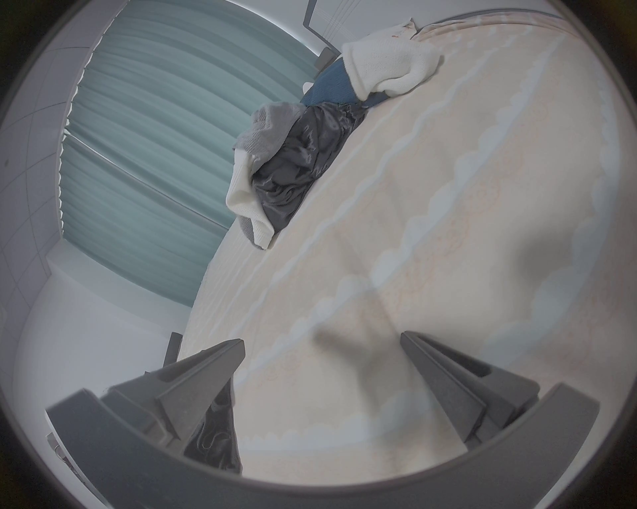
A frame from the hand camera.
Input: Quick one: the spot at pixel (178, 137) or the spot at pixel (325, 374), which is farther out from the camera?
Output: Farther: the spot at pixel (178, 137)
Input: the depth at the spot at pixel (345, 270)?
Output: The camera is 12.0 centimeters from the spot at pixel (345, 270).
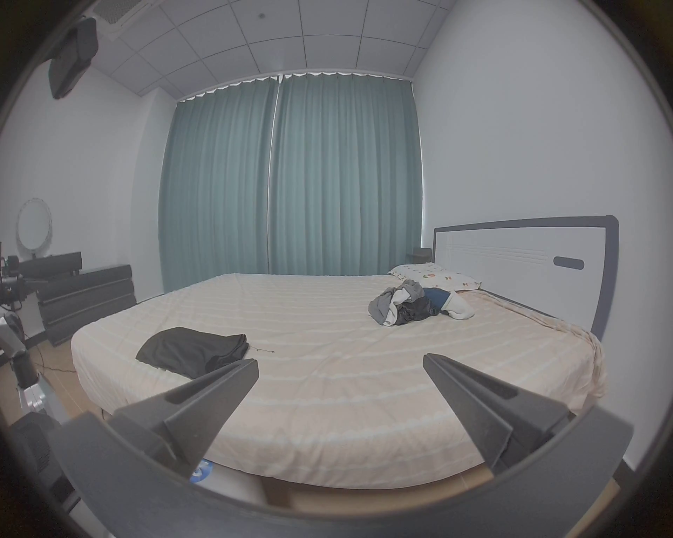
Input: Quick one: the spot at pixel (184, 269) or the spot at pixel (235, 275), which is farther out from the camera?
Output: Farther: the spot at pixel (184, 269)
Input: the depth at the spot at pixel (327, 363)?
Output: The camera is 42.6 centimeters from the spot at pixel (327, 363).
